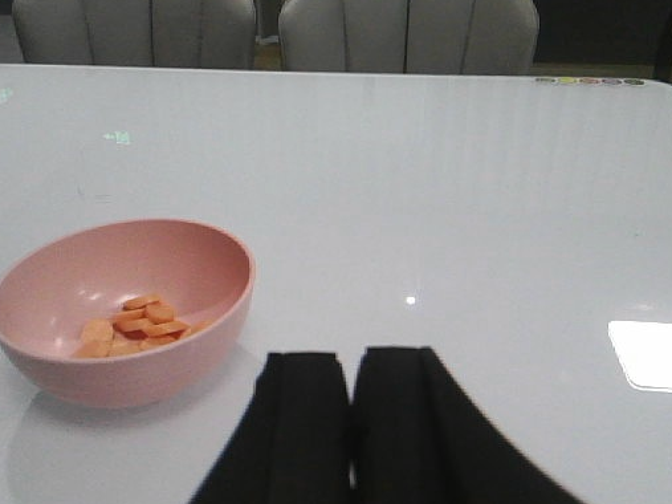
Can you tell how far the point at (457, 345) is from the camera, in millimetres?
385 mm.
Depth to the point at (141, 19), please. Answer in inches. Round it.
48 in.
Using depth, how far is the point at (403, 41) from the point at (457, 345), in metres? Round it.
0.90 m.
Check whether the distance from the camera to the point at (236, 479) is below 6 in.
Yes.
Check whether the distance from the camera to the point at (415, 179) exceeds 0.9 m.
No.
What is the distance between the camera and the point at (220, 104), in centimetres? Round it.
79 cm.
